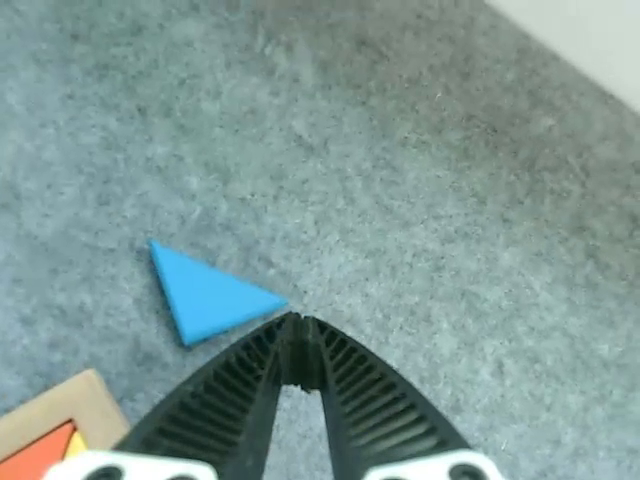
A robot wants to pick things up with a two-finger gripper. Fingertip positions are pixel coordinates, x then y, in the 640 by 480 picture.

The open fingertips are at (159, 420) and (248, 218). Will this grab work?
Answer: Yes

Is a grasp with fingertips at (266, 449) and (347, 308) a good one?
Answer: No

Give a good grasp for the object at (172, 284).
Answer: [[167, 381], [233, 245]]

